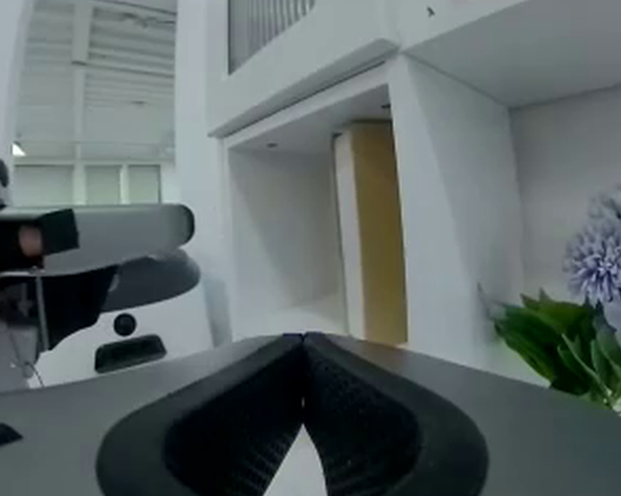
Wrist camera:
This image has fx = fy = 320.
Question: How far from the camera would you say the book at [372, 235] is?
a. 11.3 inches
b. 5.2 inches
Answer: a

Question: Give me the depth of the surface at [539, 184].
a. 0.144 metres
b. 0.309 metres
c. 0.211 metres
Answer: b

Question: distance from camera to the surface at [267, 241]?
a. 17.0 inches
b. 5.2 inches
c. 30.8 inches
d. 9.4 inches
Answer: a

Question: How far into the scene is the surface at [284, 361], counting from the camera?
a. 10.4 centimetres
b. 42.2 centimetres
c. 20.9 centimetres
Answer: a

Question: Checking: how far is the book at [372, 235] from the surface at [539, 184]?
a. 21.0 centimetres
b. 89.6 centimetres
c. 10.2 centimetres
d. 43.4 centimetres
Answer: a

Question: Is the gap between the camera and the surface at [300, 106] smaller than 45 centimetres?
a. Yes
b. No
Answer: a

